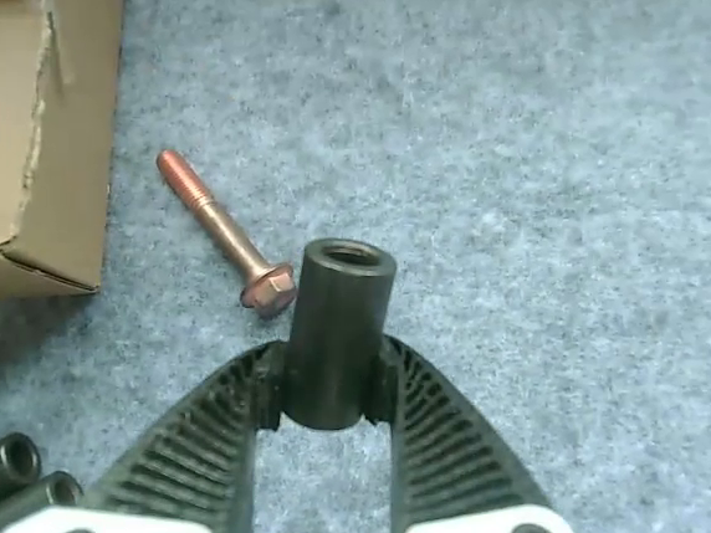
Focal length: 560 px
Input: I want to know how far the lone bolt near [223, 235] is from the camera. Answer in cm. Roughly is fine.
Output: 20 centimetres.
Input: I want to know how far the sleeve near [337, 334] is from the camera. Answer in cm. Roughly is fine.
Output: 11 centimetres.
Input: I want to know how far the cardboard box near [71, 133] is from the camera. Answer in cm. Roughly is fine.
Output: 18 centimetres.
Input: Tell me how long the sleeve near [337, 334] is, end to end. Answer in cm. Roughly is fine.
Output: 4 centimetres.
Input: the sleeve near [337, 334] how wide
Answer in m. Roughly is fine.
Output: 0.02 metres.
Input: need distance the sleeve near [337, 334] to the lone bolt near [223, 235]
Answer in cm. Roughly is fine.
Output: 10 centimetres.
